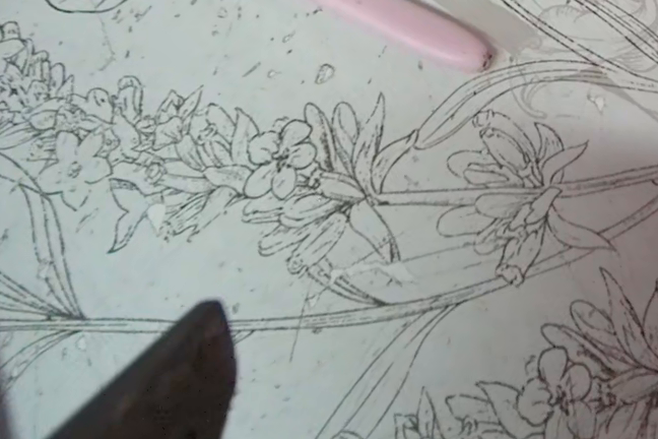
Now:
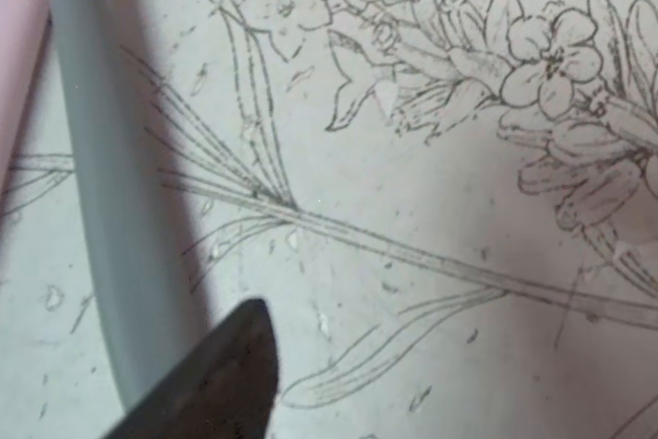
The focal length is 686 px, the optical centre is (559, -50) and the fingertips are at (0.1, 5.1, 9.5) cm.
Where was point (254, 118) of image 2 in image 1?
[49, 259]
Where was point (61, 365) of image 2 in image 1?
out of view
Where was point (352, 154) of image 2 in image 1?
[130, 265]
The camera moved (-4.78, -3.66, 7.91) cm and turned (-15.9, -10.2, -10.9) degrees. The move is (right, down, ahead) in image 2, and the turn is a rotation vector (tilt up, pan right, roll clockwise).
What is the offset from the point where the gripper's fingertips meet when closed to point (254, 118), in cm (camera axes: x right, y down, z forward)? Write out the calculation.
Same point in image 1: (49, 259)
Lens distortion: small, but non-square pixels can throw off triangulation
Estimated depth: about 14.9 cm
Right of the camera: about -6.6 cm
Down from the camera: about 3.4 cm
From the fingertips = (right, down, depth) - fingertips = (-6.6, 3.4, 14.9) - (0.1, 5.1, 9.5) = (-6.7, -1.7, 5.4) cm
Is that point where the fingertips would close? no
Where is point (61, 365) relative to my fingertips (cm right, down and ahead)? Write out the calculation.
Same point in image 1: out of view, so can't triangulate
Estimated depth: about 14.0 cm
Right of the camera: about -10.2 cm
Down from the camera: about 7.9 cm
From the fingertips = (right, down, depth) - fingertips = (-10.2, 7.9, 14.0) - (0.1, 5.1, 9.5) = (-10.3, 2.8, 4.5) cm
Is that point where the fingertips would close? no
